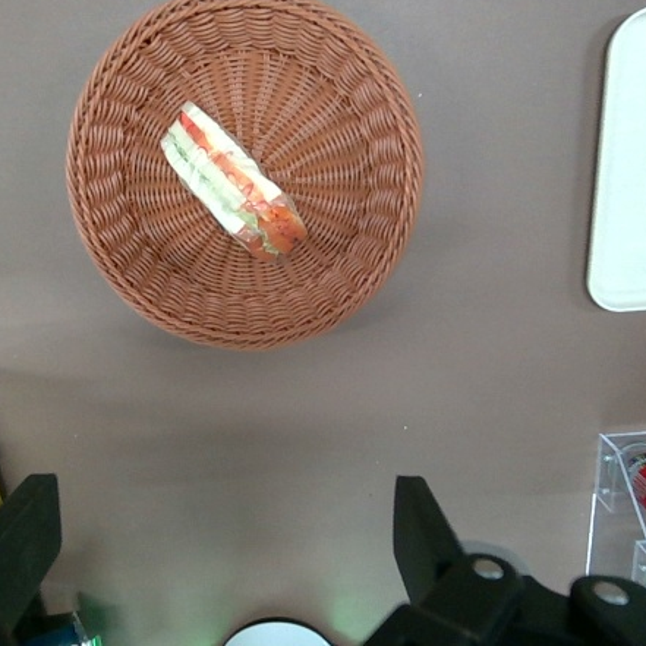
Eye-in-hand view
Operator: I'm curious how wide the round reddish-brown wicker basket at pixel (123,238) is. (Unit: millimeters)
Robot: Close to 287 mm.
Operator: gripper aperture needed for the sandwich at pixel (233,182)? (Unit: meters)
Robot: Maybe 0.047 m.
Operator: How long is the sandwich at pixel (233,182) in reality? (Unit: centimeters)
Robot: Looks like 14.1 cm.
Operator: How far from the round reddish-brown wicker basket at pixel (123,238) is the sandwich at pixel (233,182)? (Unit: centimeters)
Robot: It's about 14.6 cm.
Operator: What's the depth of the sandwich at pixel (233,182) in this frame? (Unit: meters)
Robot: It's about 0.413 m away.
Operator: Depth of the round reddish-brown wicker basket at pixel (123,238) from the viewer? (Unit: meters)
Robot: Somewhere near 0.510 m.
